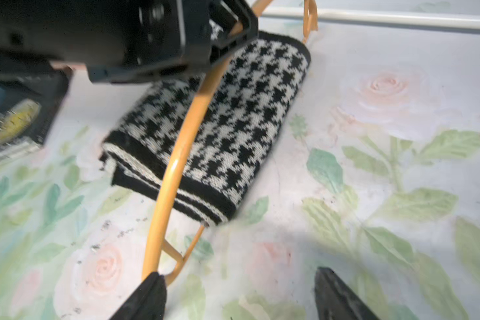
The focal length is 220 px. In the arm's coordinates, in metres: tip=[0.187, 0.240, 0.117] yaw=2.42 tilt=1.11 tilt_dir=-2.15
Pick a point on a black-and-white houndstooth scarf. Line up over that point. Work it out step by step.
Black-and-white houndstooth scarf: pixel (254, 95)
Spot straight below the gripper: (274, 300)
Offset right in the picture ≈ 0.003 m
Offset up in the picture ≈ 0.183 m
Picture right, in the arm's axes = (cos(yaw), sin(yaw)) = (cos(2.42), sin(2.42)) = (-0.751, 0.661)
Picture up, in the arm's axes = (-sin(yaw), cos(yaw)) = (-0.661, -0.751)
Move = offset right * picture right + offset up * picture up = 0.003 * (-0.751, 0.661) + 0.183 * (-0.661, -0.751) = (-0.123, -0.135) m
New position = tip + move = (0.187, 0.240) + (-0.123, -0.135) = (0.064, 0.105) m
Length of the move = sqrt((-0.123)^2 + (-0.135)^2) = 0.183 m
Lined up before the move (within 0.02 m)? 0.183 >= 0.02, so no
